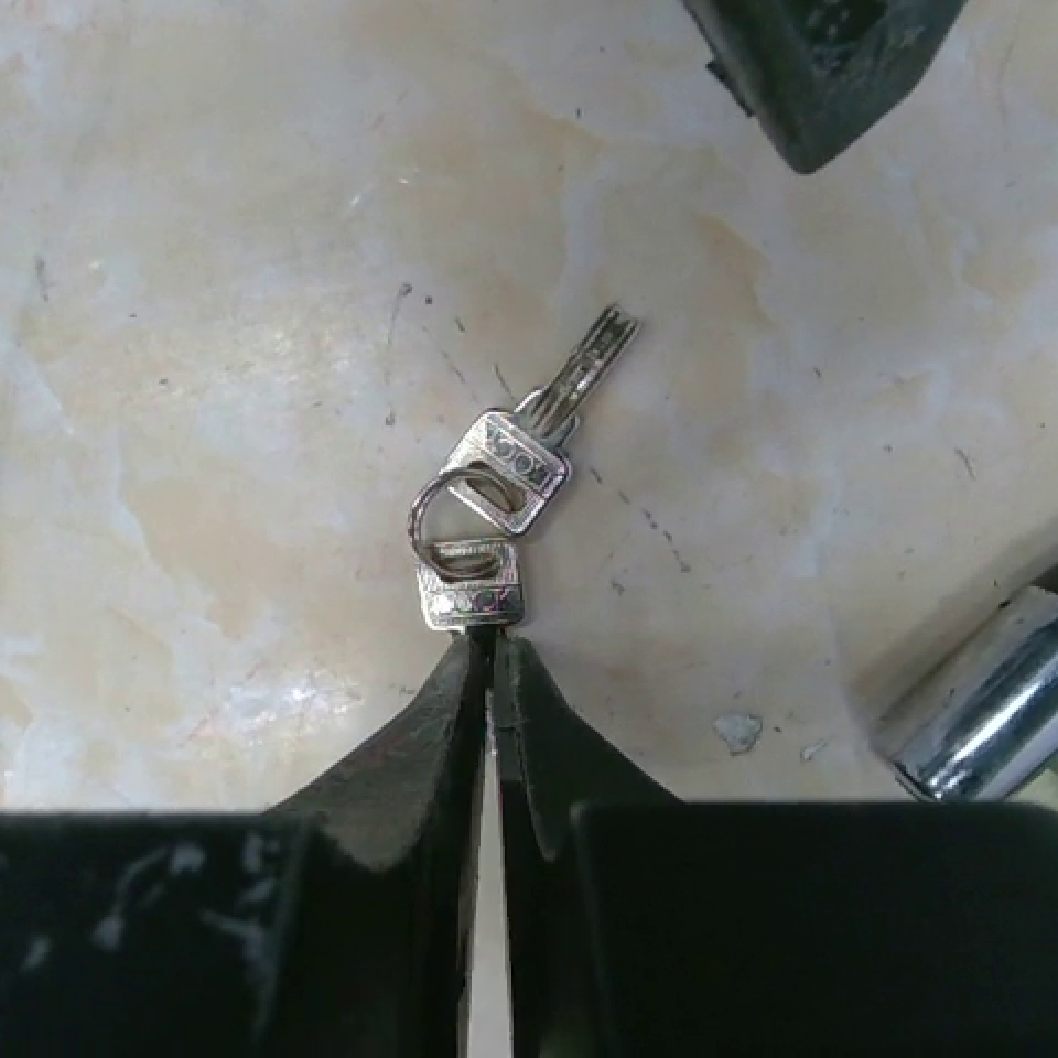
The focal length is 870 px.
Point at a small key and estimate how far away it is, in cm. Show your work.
Pixel: (519, 441)
Edges: (474, 510), (627, 313)
Size in pixels = sqrt((627 - 474)**2 + (510 - 313)**2) = 249 px
Physical size ~ 4.1 cm
Distance = focal length * physical size / size in pixels = 870 * 4.1 / 249 = 14.3 cm
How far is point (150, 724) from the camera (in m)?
0.157
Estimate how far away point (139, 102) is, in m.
0.133
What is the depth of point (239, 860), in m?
0.033
